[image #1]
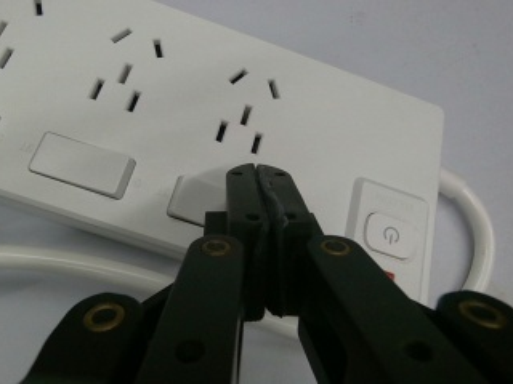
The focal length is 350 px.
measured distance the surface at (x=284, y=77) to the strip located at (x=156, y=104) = 2 inches
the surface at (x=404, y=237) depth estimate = 5 inches
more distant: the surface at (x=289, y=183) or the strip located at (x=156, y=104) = The strip located at (x=156, y=104)
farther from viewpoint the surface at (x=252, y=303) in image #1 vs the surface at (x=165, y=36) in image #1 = The surface at (x=165, y=36) in image #1
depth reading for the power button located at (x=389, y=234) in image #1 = 5 inches
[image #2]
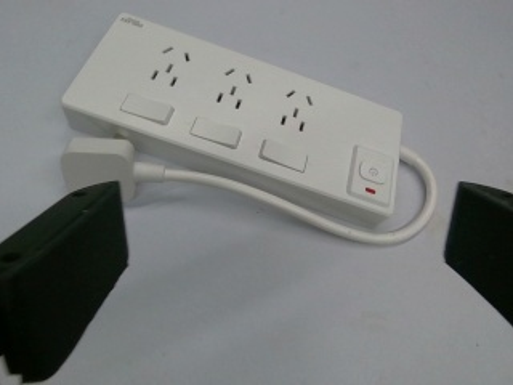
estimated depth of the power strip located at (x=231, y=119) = 9 inches
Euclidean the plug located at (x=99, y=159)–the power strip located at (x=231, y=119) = 3 inches
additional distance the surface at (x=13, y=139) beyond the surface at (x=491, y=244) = 5 inches
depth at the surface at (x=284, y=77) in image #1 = 5 inches
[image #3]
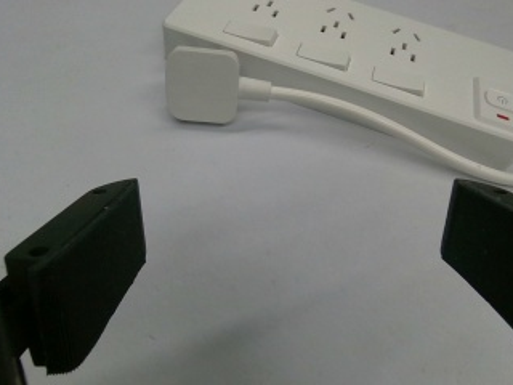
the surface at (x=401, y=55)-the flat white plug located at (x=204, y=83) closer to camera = The flat white plug located at (x=204, y=83)
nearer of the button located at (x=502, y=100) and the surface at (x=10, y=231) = The surface at (x=10, y=231)
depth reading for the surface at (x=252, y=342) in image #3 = 5 inches
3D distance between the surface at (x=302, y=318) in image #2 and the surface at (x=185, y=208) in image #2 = 4 inches
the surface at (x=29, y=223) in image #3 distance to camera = 6 inches
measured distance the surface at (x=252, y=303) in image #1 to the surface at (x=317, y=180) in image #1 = 2 inches
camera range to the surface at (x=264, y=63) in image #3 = 8 inches
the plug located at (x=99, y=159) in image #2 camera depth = 7 inches
